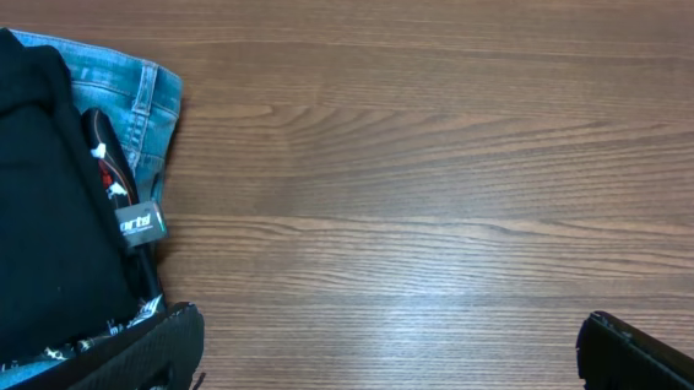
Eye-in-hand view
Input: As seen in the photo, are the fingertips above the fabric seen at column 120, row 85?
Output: no
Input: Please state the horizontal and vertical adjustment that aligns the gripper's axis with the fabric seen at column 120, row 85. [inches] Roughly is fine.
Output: left by 9 and up by 0
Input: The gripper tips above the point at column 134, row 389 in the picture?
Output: yes
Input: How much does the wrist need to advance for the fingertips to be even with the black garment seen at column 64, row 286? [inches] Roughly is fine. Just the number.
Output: 4
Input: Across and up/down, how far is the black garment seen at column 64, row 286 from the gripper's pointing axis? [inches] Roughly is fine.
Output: left by 8 and down by 3
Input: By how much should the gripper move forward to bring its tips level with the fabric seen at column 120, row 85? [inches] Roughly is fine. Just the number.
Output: 10
